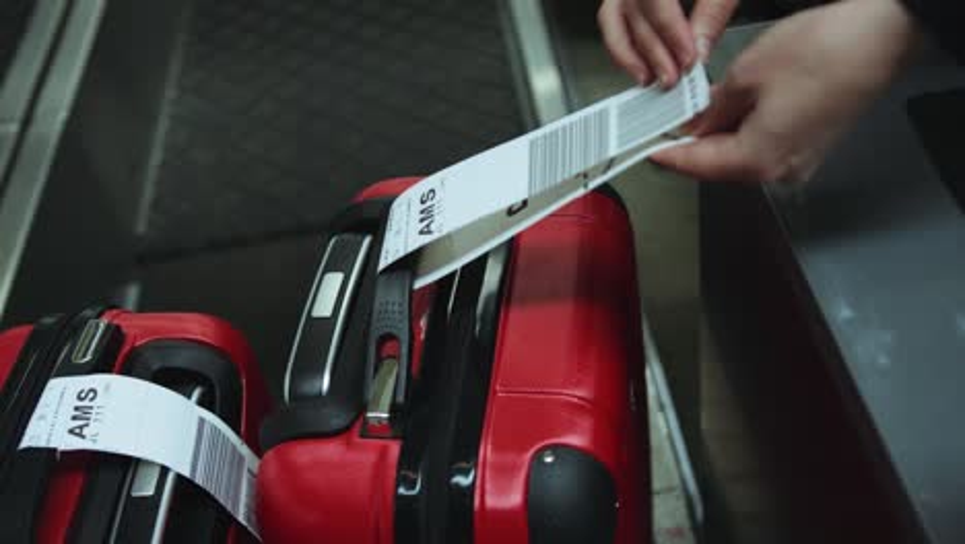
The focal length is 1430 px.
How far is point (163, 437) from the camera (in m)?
0.868
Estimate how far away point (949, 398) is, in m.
0.735
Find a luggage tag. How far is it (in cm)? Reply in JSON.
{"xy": [533, 178], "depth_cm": 81.5}
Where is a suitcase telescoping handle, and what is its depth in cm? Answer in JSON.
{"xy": [326, 318], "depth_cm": 90.3}
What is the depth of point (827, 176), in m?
0.840
